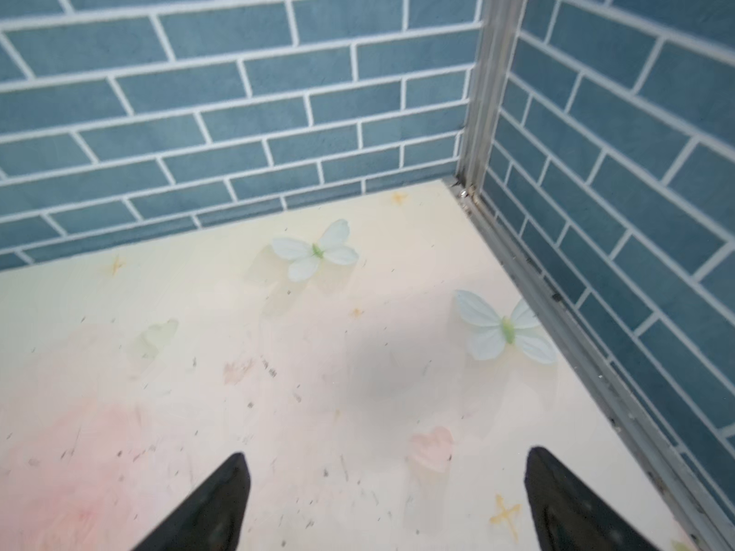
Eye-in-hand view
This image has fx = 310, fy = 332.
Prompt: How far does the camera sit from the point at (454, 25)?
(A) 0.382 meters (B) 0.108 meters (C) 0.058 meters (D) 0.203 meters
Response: (A)

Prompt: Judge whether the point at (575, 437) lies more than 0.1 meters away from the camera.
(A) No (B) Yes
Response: (B)

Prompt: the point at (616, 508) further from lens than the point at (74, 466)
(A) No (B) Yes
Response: (A)

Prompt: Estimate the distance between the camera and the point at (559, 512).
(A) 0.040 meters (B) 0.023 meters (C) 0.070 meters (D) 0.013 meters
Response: (C)

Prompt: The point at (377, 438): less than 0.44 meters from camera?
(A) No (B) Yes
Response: (B)

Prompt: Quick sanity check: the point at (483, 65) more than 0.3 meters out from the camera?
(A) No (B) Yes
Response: (B)

